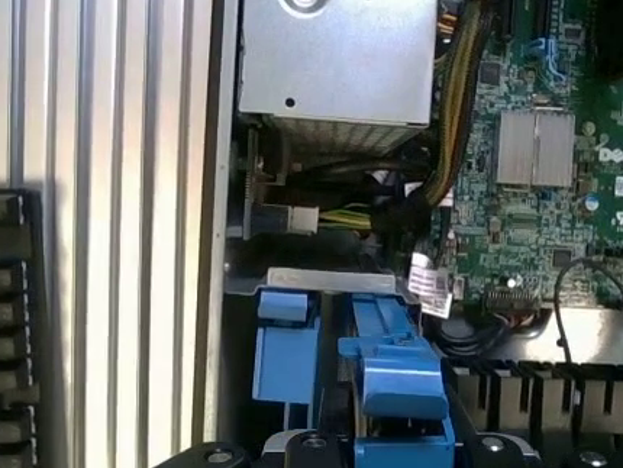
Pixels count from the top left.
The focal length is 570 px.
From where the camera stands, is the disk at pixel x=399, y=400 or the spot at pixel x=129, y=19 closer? Pretty sure it's the disk at pixel x=399, y=400.
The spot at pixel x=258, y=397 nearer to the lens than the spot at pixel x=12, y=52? yes
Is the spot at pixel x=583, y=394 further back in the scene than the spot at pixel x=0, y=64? no
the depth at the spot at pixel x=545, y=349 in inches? Roughly 14 inches from the viewpoint.
